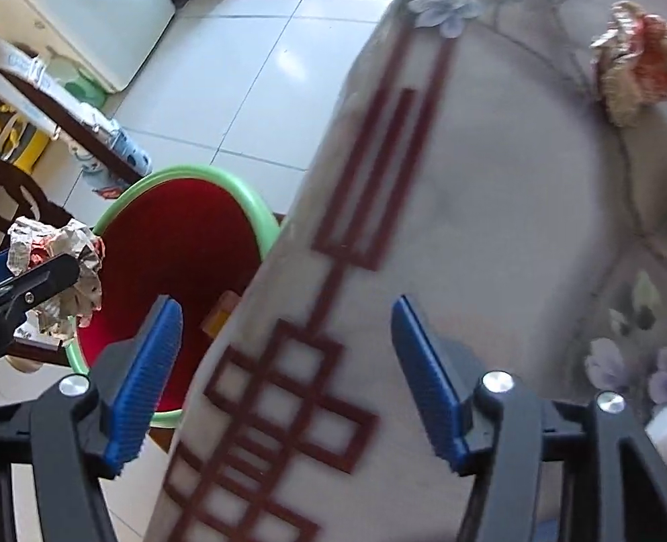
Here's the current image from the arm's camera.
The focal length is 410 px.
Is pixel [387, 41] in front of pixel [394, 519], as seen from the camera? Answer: No.
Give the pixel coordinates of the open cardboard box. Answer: I can't see the open cardboard box here.
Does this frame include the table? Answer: Yes.
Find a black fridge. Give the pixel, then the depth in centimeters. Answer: No black fridge in view, so I can't say.
